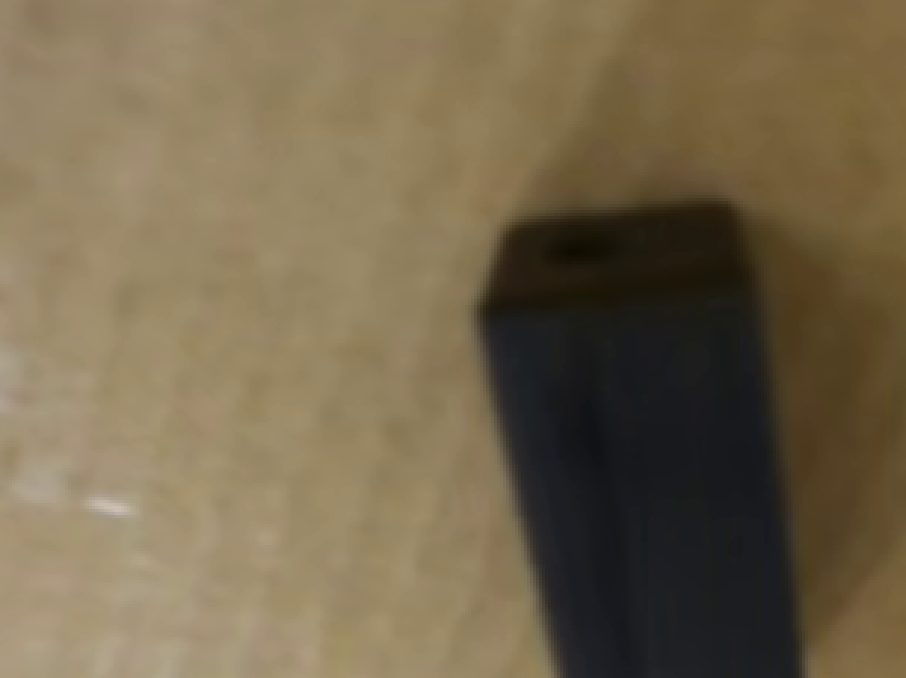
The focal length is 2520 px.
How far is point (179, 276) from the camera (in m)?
0.150
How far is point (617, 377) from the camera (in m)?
0.130
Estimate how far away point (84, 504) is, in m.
0.158
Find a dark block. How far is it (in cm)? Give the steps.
Position in the image: (620, 321)
Endpoints: (527, 542), (781, 501)
Size in the image = √((781 - 527)² + (542 - 501)²) = 257 px
Physical size ≈ 1.4 cm
Depth = focal length · physical size / size in the image = 2520 · 1.4 / 257 = 13.7 cm
